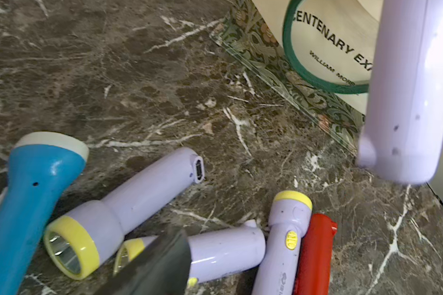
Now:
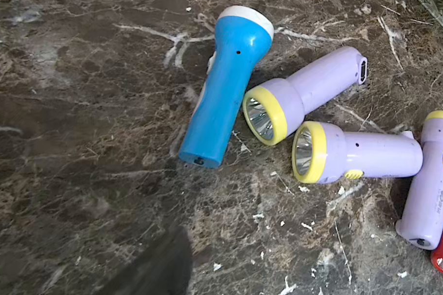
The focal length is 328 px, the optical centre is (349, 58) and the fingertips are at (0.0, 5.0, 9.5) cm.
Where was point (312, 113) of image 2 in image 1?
[141, 228]
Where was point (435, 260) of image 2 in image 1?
out of view
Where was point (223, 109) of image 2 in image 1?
[10, 255]
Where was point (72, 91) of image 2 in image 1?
out of view
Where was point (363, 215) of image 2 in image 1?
out of view
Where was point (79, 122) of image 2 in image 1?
out of view
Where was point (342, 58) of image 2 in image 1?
[173, 163]
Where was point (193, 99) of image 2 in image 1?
out of view
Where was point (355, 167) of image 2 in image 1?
[191, 276]
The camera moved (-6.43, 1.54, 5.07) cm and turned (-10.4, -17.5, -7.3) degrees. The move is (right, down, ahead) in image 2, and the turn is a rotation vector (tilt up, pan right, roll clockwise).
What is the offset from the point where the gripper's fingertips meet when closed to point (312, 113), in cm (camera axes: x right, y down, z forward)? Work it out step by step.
In image 1: (141, 228)
Lens distortion: small
Without the rotation = (141, 228) rotated by (10.4, 17.5, 7.3) degrees = (258, 126)
Shift in x = 258 − 312 = -54 px
Pixels from centre = 258 − 349 = -91 px
Depth = (focal length × move right − pixels from centre × move ahead) ÷ shift = (328 × (-6.43) − (-91) × 5.07) ÷ (-54) = (-2109.04 − (-461.37)) ÷ (-54) = -1647.67 ÷ (-54) = 30.5 cm
Right of the camera ≈ -3.4 cm
Down from the camera ≈ 4.8 cm
From the fingertips = (right, down, depth) − fingertips = (-3.4, 4.8, 30.5) − (0.0, 5.0, 9.5) = (-3.4, -0.2, 21.0) cm
Is that point where the fingertips would close? no
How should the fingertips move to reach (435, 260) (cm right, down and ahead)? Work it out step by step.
In image 1: out of view, so can't triangulate
Estimated depth ≈ 29.3 cm
Right of the camera ≈ 7.7 cm
Down from the camera ≈ 16.9 cm
From the fingertips = (right, down, depth) − fingertips = (7.7, 16.9, 29.3) − (0.0, 5.0, 9.5) = (7.7, 11.9, 19.8) cm
Is that point where the fingertips would close? no
